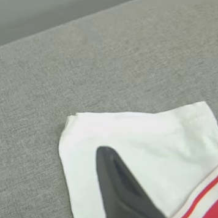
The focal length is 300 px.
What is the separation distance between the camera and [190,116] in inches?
10.80

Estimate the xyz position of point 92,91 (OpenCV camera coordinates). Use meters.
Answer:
(-0.015, -0.017, 0.285)

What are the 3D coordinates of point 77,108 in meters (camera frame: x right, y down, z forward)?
(-0.028, -0.001, 0.272)

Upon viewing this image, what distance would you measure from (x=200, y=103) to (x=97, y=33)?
0.429 feet

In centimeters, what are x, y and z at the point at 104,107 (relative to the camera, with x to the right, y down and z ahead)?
(-0.5, -0.2, 27.7)

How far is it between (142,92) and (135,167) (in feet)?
0.252

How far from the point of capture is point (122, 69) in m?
0.305

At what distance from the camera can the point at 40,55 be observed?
1.000ft

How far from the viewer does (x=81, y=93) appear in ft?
0.923

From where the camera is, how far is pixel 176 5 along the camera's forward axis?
380 mm

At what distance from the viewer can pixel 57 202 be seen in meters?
0.225

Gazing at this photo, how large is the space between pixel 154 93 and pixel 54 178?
0.123 m

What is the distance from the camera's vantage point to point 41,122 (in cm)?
25.7

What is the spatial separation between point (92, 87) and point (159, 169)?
3.69 inches

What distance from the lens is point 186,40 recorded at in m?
0.341

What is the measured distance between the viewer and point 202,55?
1.090 feet
